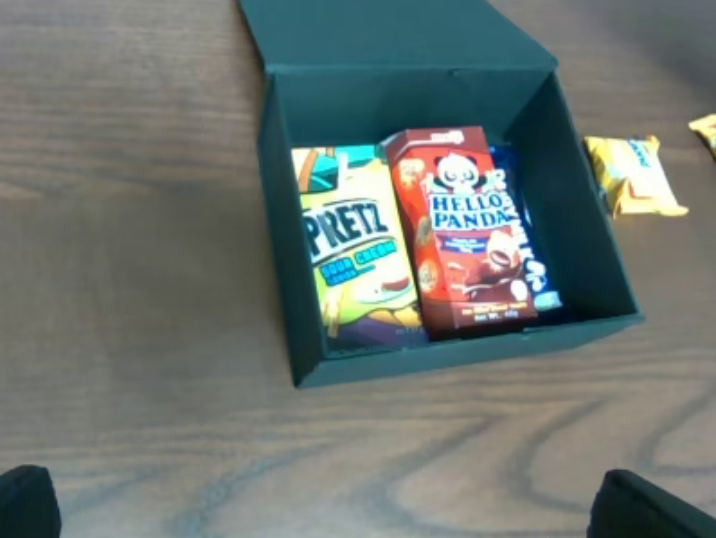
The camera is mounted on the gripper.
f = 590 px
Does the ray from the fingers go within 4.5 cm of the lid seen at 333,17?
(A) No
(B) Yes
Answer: (A) No
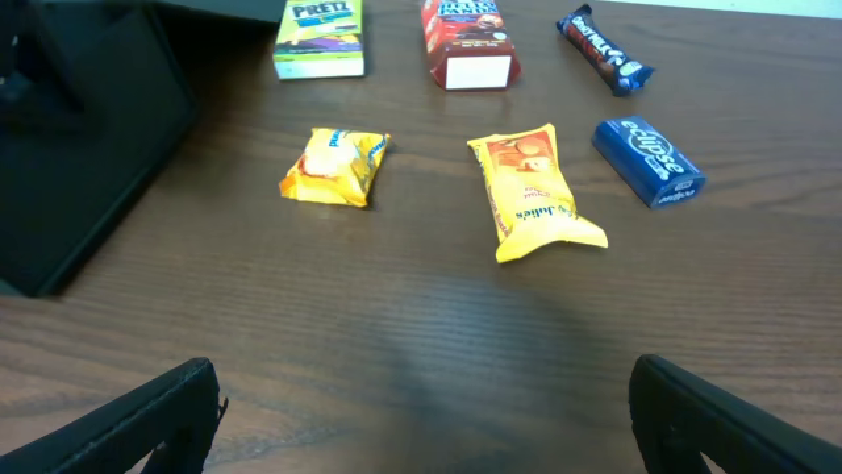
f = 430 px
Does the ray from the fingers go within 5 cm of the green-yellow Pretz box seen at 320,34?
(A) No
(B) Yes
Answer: (A) No
